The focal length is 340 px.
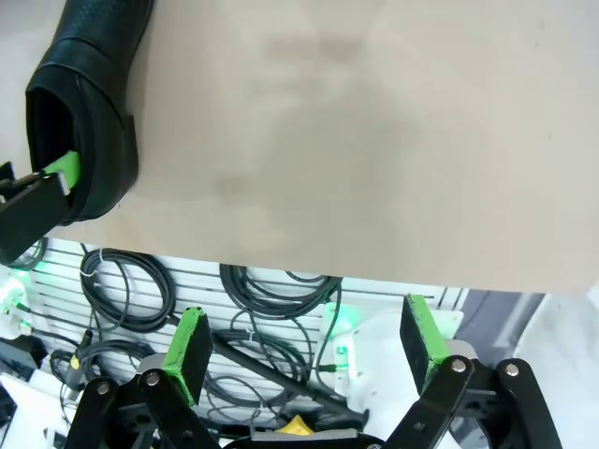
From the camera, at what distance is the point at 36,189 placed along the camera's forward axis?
0.158 meters

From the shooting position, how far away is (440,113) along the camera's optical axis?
0.846ft

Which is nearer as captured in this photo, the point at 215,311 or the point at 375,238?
the point at 375,238

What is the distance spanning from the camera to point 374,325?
0.520 m

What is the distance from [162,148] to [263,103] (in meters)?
0.099

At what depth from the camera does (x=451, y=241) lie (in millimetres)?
313

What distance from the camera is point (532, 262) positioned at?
0.321 metres

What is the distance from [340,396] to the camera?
0.624 metres

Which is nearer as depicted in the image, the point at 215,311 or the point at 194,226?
the point at 194,226

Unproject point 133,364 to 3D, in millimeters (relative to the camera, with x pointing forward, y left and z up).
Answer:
(618, 351, -274)

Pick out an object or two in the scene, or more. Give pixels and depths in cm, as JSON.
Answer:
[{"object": "shoe", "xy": [88, 102], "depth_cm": 18.6}]

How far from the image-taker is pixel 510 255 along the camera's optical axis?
0.319 metres

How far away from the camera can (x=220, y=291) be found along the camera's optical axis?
0.528 metres

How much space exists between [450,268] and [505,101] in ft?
0.579

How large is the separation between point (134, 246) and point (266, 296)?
0.248 m

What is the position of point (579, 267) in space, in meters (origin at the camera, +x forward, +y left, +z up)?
(0.323, -0.353, -0.043)

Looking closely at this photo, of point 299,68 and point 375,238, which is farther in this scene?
point 375,238

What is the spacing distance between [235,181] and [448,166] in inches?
7.49
